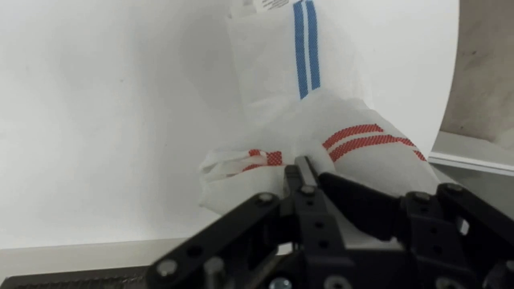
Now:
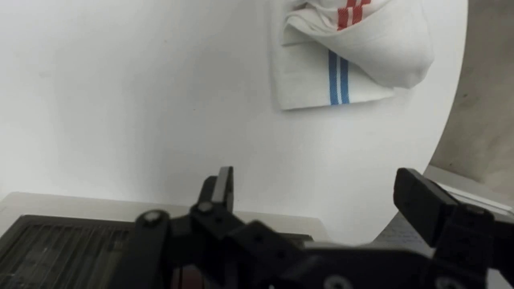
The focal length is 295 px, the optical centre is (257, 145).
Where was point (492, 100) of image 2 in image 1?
[503, 54]
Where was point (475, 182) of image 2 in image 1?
[489, 142]
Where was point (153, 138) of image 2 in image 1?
[126, 181]
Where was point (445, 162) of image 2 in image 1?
[456, 125]
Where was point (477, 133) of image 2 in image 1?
[488, 92]
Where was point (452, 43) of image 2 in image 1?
[443, 32]
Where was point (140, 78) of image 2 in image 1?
[98, 125]
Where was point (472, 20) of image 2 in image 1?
out of view
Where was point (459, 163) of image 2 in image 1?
[470, 125]
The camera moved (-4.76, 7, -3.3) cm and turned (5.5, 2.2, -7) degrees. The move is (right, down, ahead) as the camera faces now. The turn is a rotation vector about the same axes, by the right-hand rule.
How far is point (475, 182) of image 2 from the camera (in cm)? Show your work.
Match in image 1: (489, 142)
Lens distortion: small
Corrected for the turn = (489, 142) rotated by (-5.5, -2.2, 7) degrees = (470, 197)
Disparity in y = 197 - 182 = 15 px
Pixels from centre = 197 - 145 = 52 px
Depth = (focal length × move down - pixels from centre × move ahead) / disparity = (295 × 7 - 52 × (-3.3)) / 15 = (2065 - (-171.6)) / 15 = 2236.6 / 15 = 149.1 cm
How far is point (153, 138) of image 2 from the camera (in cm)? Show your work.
Match in image 1: (126, 181)
Lens distortion: small
Corrected for the turn = (126, 181) rotated by (-5.5, -2.2, 7) degrees = (105, 193)
Disparity in y = 193 - 138 = 55 px
Pixels from centre = 193 - 145 = 48 px
Depth = (focal length × move down - pixels from centre × move ahead) / disparity = (295 × 7 - 48 × (-3.3)) / 55 = (2065 - (-158.4)) / 55 = 2223.4 / 55 = 40.4 cm
